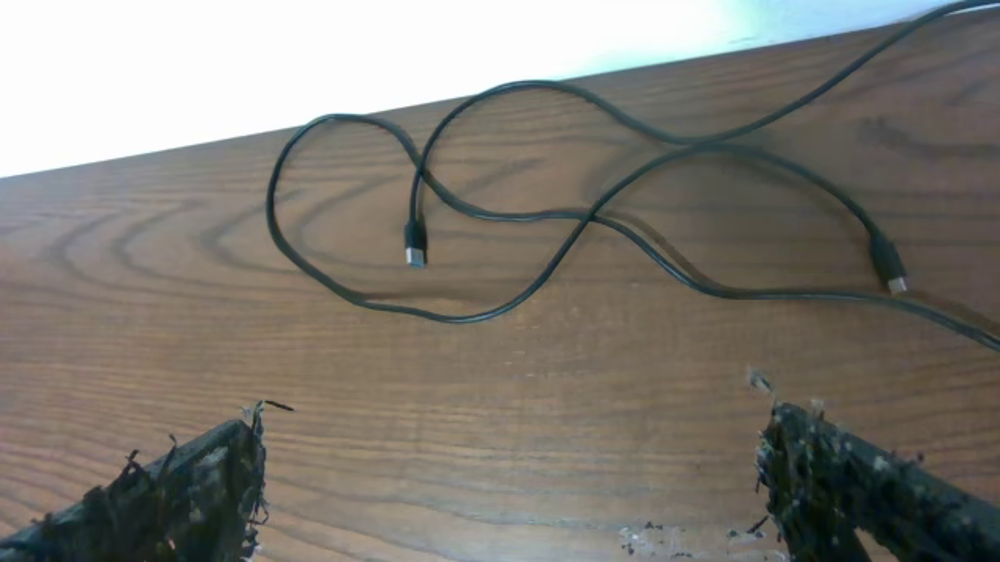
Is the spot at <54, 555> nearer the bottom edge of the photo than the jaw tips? Yes
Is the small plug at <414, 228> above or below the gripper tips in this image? Above
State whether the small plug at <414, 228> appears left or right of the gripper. Left
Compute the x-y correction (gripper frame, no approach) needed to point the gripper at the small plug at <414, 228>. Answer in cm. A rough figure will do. Left: 6 cm, down: 5 cm
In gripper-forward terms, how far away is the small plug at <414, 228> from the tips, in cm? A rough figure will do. Approx. 28 cm
